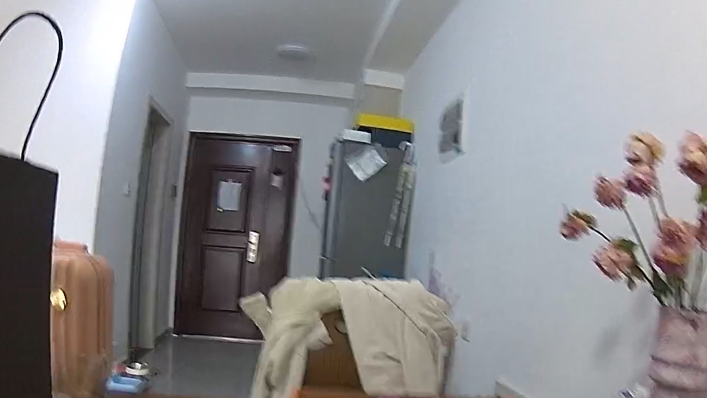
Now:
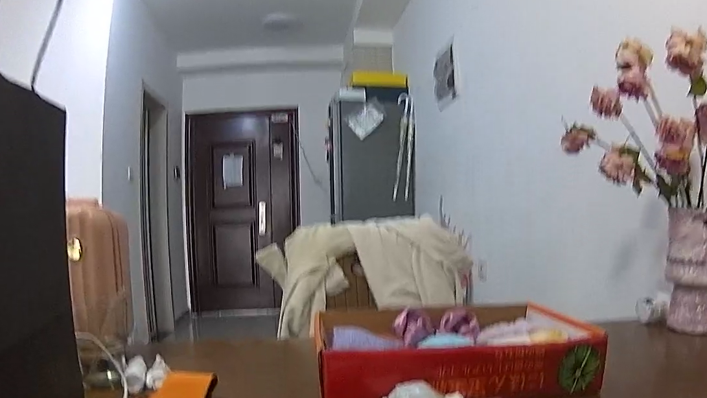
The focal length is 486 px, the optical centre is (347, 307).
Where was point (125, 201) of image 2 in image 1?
[119, 217]
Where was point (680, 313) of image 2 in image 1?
out of view
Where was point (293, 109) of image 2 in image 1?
[296, 142]
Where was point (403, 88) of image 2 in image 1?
[408, 134]
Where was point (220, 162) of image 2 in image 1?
[217, 186]
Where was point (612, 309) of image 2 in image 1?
[591, 392]
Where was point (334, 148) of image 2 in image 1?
[332, 188]
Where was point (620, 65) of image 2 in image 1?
[630, 158]
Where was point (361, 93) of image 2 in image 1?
[365, 135]
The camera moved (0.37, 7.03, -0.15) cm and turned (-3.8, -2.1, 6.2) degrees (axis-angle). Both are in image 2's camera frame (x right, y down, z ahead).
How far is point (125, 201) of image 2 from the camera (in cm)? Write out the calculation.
Same point in image 1: (119, 217)
Lens distortion: too large to triangulate
Depth ≈ 299.7 cm
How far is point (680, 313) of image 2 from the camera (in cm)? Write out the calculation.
Same point in image 1: out of view, so can't triangulate
Depth ≈ 76.5 cm
